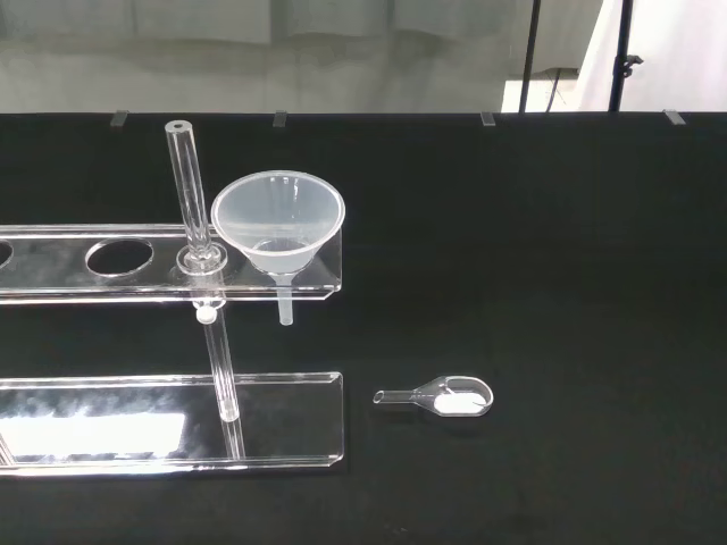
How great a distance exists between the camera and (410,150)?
0.974 m

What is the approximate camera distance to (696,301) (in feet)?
2.439

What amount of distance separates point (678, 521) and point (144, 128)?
0.827m

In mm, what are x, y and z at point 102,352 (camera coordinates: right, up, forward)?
(-253, -76, 670)

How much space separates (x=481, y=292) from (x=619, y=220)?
9.06 inches

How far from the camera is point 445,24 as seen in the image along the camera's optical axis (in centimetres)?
126.0

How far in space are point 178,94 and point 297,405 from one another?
0.898 metres

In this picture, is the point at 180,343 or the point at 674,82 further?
the point at 674,82

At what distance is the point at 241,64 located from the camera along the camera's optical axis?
129.8cm

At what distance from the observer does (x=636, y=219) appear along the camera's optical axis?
856mm

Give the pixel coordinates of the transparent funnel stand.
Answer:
[172,420]

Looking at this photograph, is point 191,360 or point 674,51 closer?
point 191,360

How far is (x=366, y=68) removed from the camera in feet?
4.289

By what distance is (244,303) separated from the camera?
726mm

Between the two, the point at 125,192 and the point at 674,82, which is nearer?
the point at 125,192

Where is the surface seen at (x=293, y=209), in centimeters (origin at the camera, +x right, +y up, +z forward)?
(-5.2, 4.6, 49.6)

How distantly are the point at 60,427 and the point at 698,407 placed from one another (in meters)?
0.563

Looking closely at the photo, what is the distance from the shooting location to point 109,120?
1016 millimetres
